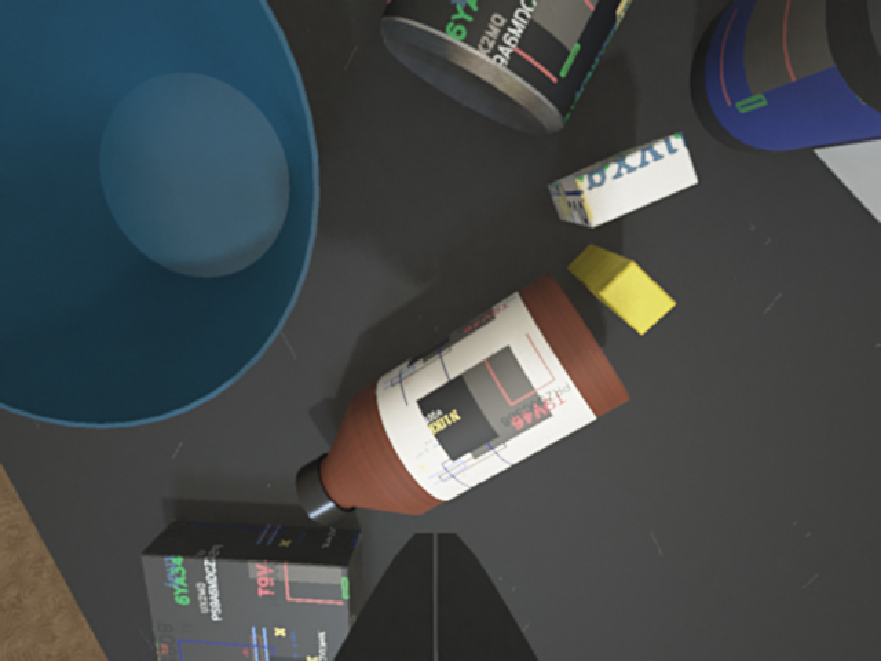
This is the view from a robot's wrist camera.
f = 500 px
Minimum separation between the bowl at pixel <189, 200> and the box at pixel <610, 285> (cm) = 9.4 centimeters
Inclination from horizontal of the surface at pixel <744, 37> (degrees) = 90°
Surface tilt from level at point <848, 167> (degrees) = 90°
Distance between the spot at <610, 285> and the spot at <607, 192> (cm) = 3.0 centimeters
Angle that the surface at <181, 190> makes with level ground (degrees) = 0°
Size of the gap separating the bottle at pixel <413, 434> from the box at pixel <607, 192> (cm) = 2.2 centimeters
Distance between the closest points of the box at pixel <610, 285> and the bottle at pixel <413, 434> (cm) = 0.9 centimeters
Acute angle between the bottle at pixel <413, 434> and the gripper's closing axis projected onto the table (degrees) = 34°
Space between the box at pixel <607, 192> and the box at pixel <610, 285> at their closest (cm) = 1.6 centimeters
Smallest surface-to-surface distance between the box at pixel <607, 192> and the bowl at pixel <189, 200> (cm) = 7.9 centimeters
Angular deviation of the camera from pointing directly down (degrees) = 15°
